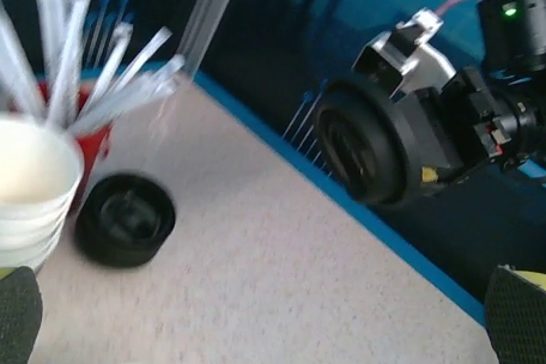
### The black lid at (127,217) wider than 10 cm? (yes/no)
no

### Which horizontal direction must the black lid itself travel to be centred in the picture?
right

